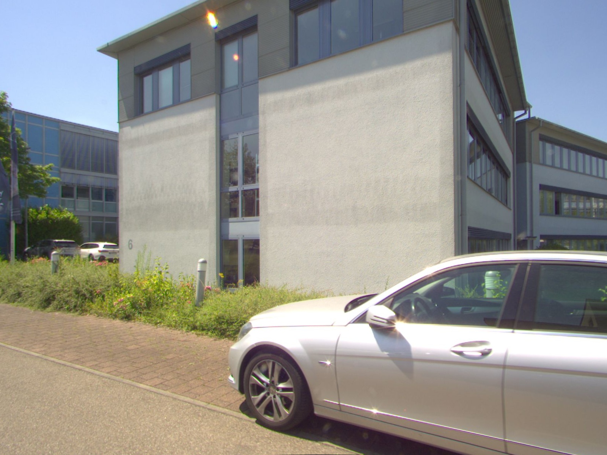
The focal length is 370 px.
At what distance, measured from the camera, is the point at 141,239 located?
48.9 feet

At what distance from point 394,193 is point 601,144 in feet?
95.2

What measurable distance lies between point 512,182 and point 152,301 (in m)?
19.5

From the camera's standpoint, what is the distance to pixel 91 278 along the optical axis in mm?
8373

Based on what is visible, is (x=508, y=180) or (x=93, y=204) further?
(x=93, y=204)

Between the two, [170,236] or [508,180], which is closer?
[170,236]

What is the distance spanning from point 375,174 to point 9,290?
953 cm

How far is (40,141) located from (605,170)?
155 feet

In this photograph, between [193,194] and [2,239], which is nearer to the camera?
[193,194]

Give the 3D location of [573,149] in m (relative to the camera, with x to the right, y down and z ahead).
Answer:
(19.92, -5.54, 26.74)

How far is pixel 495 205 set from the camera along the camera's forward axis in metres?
13.9

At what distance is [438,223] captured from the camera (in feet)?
27.6

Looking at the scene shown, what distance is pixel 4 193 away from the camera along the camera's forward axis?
12807 millimetres

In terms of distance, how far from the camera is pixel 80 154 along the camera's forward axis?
115 ft

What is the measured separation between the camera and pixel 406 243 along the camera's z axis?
8852mm

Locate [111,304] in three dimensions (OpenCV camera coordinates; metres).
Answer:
(-3.88, 1.50, 7.70)

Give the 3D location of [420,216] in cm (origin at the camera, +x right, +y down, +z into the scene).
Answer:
(277, -26, 867)

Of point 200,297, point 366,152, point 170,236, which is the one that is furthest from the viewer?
point 170,236

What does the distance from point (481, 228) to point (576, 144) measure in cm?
2201

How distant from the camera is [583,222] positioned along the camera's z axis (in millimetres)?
26970

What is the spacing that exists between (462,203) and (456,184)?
0.51 metres

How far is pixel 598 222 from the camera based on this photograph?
28342mm

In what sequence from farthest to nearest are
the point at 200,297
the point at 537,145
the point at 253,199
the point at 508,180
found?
the point at 537,145 > the point at 508,180 > the point at 253,199 > the point at 200,297
